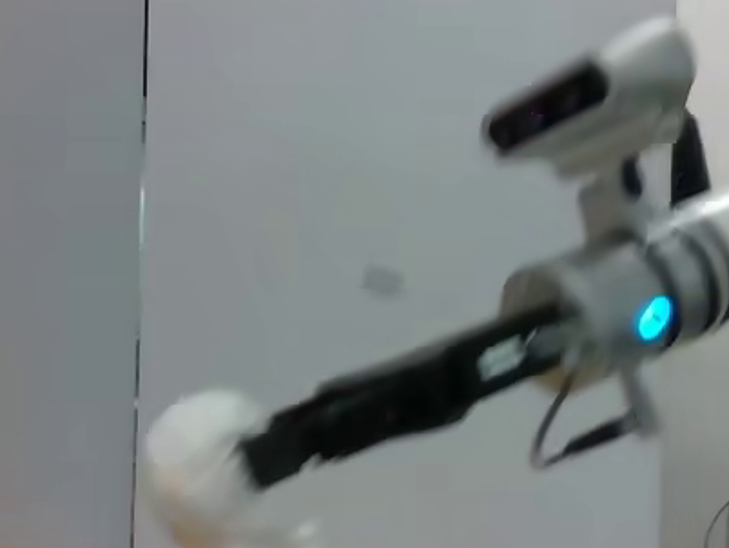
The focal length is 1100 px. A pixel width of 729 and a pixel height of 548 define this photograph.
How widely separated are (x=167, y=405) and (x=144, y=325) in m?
0.066

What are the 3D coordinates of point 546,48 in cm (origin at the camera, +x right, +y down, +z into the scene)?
(13.0, -16.2, 81.8)

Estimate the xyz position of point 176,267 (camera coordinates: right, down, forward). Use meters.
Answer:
(-0.148, -0.005, 0.864)

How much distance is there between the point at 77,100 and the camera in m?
0.779

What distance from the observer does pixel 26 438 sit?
0.719 meters

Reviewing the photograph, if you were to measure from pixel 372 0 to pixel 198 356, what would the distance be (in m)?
0.302

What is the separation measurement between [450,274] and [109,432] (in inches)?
11.26

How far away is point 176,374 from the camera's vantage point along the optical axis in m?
0.861

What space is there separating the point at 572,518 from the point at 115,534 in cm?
34.5

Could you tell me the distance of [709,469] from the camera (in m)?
2.412

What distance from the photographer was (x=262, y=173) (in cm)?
85.6

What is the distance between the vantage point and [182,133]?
867mm

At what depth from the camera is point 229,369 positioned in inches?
33.60

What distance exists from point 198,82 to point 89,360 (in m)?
0.234

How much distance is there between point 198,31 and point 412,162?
0.654ft

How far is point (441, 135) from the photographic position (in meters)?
0.831

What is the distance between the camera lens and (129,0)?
0.854 meters

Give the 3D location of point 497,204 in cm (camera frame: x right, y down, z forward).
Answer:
(9.7, -5.1, 82.1)
